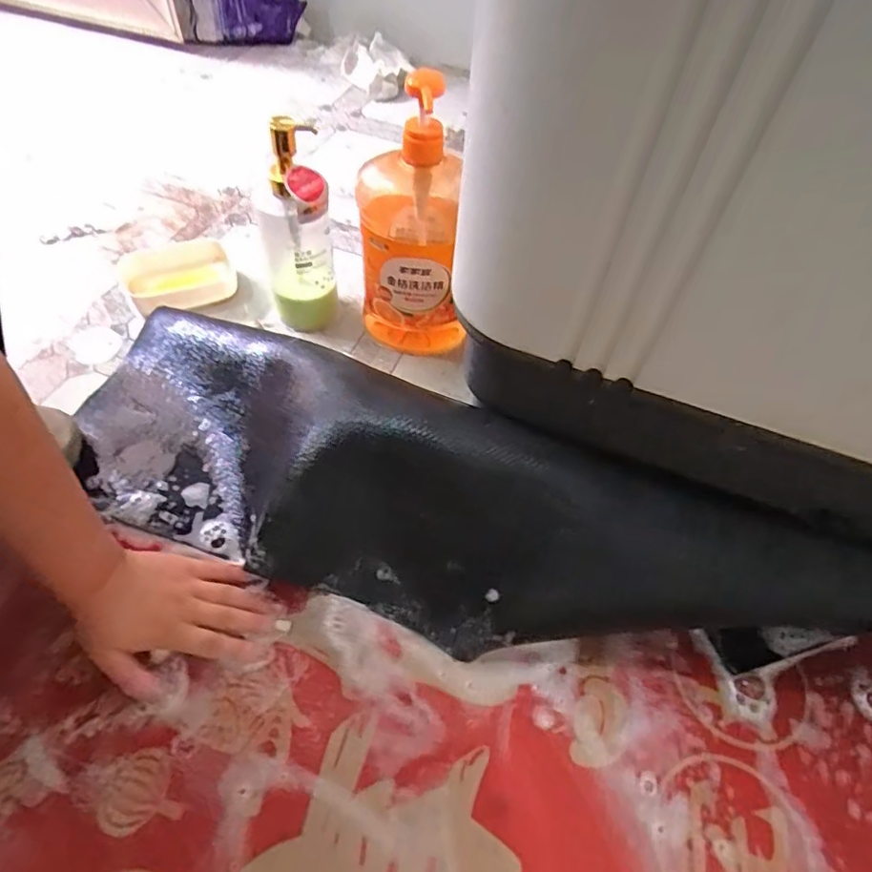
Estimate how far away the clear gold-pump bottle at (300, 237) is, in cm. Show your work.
Endpoints: (284, 115), (303, 332)
True size: about 22.2 cm
Size in pixels = sqrt((303 - 284)^2 + (332 - 115)^2) = 218 px
Focal length: about 550 px
Distance from the camera = focal length * true size / size in pixels = 550 * 22.2 / 218 = 56.0 cm
